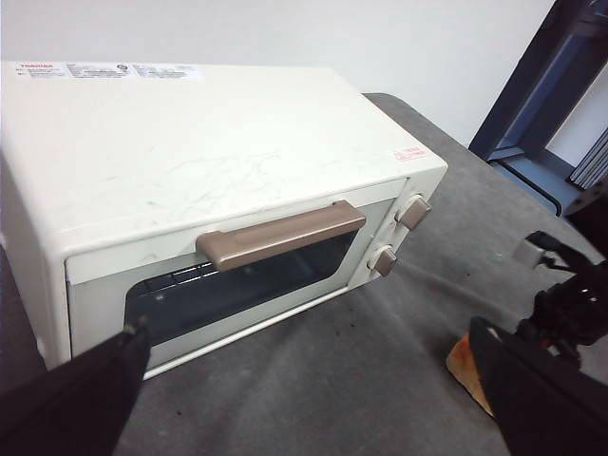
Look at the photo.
> Say whether the handle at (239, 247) is less than 8.9 cm from the pincer tips. Yes or no?
no
